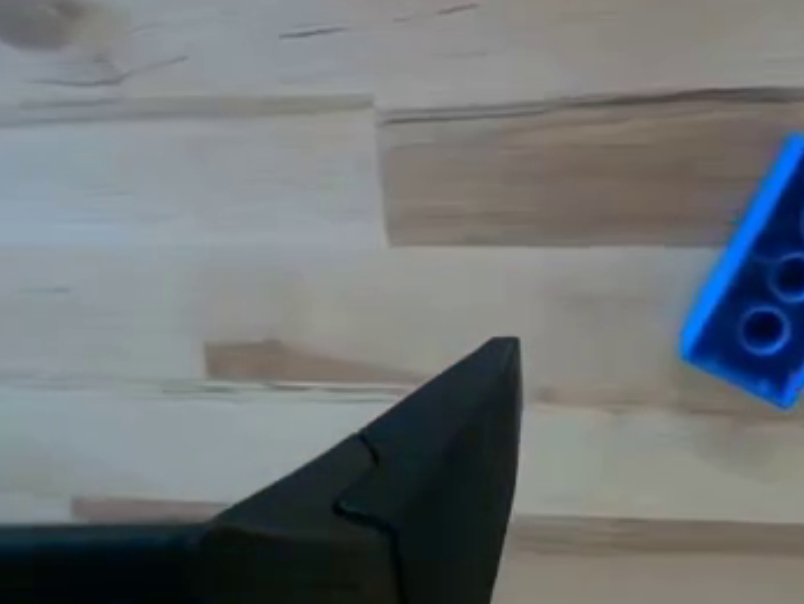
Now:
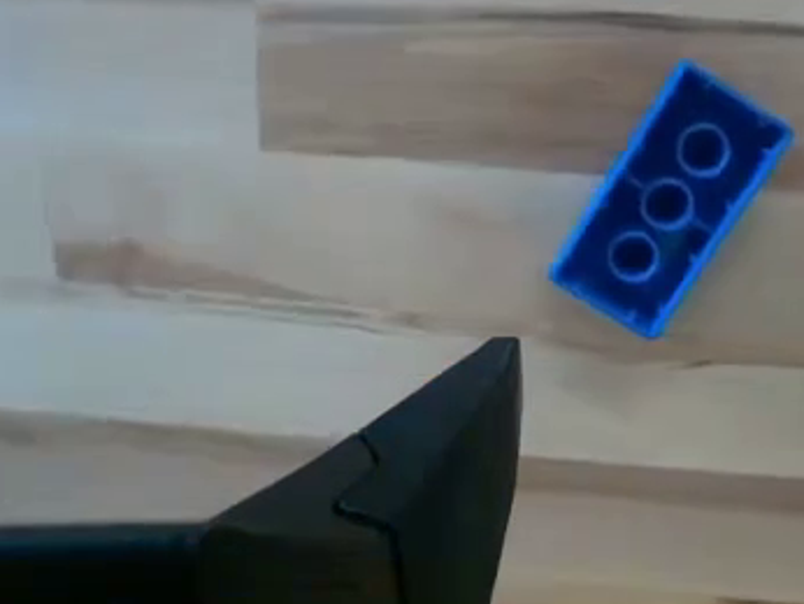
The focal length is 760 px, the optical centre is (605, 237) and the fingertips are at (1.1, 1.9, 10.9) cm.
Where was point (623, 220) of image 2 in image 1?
[751, 296]
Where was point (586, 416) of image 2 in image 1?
[721, 480]
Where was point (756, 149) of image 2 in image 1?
out of view
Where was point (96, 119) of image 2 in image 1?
[234, 229]
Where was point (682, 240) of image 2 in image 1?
out of view
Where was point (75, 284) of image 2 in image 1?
[223, 382]
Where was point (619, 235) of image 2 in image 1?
[748, 311]
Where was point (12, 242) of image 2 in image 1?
[165, 346]
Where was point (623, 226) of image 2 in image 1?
[752, 301]
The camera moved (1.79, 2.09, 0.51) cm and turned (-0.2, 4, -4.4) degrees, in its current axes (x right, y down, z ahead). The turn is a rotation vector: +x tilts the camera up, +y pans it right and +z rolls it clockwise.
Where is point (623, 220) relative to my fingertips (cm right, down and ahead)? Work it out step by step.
Same point in image 1: (751, 296)
Lens distortion: small
Corrected for the turn = (751, 296) rotated by (0.2, -4, 4.4) degrees = (692, 302)
Parallax in y = 302 - 220 = 82 px
Pixels from centre = 302 - 237 = 65 px
Depth = (focal length · move down - pixels from centre · move ahead) / parallax = (760 · 2.09 - 65 · 0.51) / 82 = (1588.4 - 33.15) / 82 = 1555.25 / 82 = 19.0 cm
Right of the camera = (x - centre x) · depth / focal length = (623 - 605) · 19.0 / 760 = 0.5 cm
Down from the camera = (y - centre y) · depth / focal length = (220 - 237) · 19.0 / 760 = -0.4 cm
From the fingertips = (right, down, depth) - fingertips = (0.5, -0.4, 19.0) - (1.1, 1.9, 10.9) = (-0.6, -2.3, 8.1) cm
Is that point where the fingertips would close? no
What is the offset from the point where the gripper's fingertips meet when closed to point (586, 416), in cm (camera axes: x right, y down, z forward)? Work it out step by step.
Same point in image 1: (721, 480)
Lens distortion: small
Corrected for the turn = (721, 480) rotated by (0.2, -4, 4.4) degrees = (648, 481)
Parallax in y = 481 - 416 = 65 px
Pixels from centre = 481 - 237 = 244 px
Depth = (focal length · move down - pixels from centre · move ahead) / parallax = (760 · 2.09 - 244 · 0.51) / 65 = (1588.4 - 124.44) / 65 = 1463.96 / 65 = 22.5 cm
Right of the camera = (x - centre x) · depth / focal length = (586 - 605) · 22.5 / 760 = -0.6 cm
Down from the camera = (y - centre y) · depth / focal length = (416 - 237) · 22.5 / 760 = 5.3 cm
From the fingertips = (right, down, depth) - fingertips = (-0.6, 5.3, 22.5) - (1.1, 1.9, 10.9) = (-1.7, 3.4, 11.6) cm
Is that point where the fingertips would close? no
